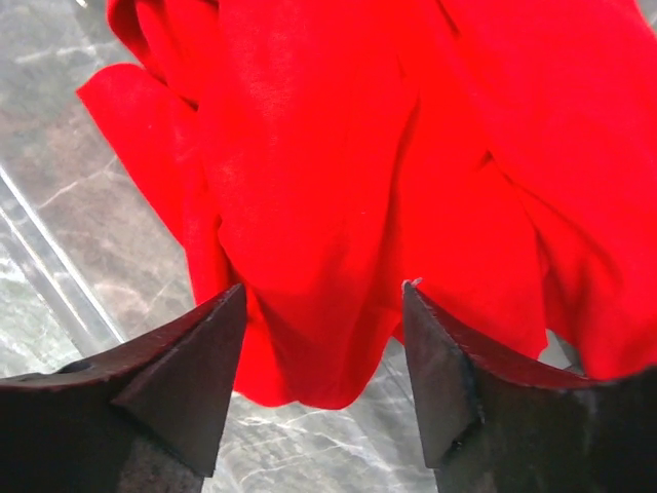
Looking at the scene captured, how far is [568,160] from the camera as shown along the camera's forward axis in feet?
0.507

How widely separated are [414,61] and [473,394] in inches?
5.08

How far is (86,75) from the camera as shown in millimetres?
232

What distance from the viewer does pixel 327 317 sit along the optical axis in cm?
14.2

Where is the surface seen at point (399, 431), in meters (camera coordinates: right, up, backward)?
(0.037, -0.110, -0.236)

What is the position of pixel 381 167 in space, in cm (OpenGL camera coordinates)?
(1.7, 2.8, -14.9)

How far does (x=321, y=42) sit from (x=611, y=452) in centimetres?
14.1

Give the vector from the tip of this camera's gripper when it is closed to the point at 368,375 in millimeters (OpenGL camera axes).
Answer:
(18, -33, -9)

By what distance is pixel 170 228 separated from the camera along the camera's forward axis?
0.206m

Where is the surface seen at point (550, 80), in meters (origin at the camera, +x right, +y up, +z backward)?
(0.082, 0.062, -0.152)

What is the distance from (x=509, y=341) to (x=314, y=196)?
0.102 metres

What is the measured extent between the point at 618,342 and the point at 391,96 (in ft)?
0.456

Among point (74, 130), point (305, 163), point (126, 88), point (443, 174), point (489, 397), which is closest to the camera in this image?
point (489, 397)

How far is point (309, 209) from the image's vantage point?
0.138 m

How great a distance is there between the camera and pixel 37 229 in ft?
0.852

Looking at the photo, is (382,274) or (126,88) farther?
(126,88)

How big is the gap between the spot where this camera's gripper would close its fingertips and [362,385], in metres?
0.040

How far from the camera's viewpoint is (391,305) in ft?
0.540

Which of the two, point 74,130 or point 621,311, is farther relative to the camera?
point 74,130

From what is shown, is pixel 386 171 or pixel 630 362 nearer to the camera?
pixel 386 171

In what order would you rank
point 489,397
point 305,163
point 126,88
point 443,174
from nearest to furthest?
point 489,397, point 305,163, point 443,174, point 126,88

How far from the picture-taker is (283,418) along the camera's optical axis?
0.250m

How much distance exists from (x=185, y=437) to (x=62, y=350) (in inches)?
9.59

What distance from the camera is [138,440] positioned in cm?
7.0

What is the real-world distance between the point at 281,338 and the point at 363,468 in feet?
0.491

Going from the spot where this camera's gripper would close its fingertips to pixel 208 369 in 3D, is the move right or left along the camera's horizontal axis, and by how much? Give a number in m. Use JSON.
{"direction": "left", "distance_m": 0.028}

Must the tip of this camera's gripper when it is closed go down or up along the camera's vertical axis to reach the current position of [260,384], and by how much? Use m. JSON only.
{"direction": "down", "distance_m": 0.038}
